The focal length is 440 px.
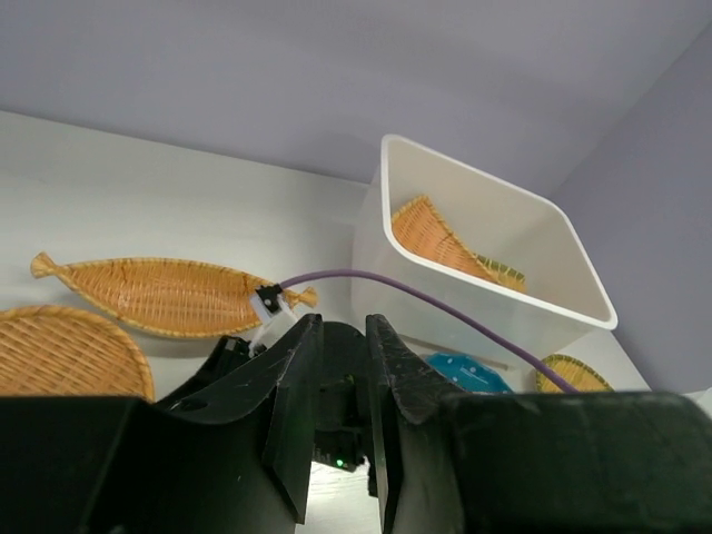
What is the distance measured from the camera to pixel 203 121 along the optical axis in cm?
68.3

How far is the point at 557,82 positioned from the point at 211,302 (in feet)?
2.345

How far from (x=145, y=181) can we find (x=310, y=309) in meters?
0.300

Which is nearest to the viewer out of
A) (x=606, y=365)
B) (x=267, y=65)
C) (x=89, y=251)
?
(x=89, y=251)

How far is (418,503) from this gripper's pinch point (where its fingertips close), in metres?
0.099

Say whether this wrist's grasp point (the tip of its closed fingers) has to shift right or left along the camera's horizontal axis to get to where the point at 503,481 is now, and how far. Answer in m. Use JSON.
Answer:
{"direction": "right", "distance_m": 0.016}

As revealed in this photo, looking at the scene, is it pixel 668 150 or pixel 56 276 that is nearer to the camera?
pixel 56 276

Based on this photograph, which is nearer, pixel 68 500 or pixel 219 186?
pixel 68 500

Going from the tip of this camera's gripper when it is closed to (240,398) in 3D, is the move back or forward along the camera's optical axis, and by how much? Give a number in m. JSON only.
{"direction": "back", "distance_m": 0.074}

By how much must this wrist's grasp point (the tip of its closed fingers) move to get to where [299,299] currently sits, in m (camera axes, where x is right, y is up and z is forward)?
(-0.065, -0.015, 0.371)

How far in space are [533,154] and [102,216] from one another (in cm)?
80.6

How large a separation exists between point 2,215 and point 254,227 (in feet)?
0.959

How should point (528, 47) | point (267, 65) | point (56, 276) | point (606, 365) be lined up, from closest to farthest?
point (56, 276), point (267, 65), point (528, 47), point (606, 365)

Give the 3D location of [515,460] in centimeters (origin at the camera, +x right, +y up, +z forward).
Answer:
(1.1, -1.4, 3.1)

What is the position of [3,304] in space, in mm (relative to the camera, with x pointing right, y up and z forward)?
(-351, -31, 426)

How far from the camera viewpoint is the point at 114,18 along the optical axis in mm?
547

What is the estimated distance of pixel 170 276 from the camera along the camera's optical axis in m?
0.503

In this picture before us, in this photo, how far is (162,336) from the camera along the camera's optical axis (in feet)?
1.544

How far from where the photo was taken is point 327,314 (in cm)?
58.7

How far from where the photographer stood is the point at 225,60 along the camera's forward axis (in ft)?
2.036

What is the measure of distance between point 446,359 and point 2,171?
0.611 metres

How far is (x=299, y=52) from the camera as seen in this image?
25.12 inches

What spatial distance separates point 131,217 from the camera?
22.09 inches

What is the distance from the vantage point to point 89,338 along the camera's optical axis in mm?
397

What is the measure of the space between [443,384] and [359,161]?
2.527 feet

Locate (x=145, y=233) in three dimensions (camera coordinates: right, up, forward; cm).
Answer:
(-27.3, 5.1, 55.3)

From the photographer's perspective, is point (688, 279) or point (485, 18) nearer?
point (485, 18)
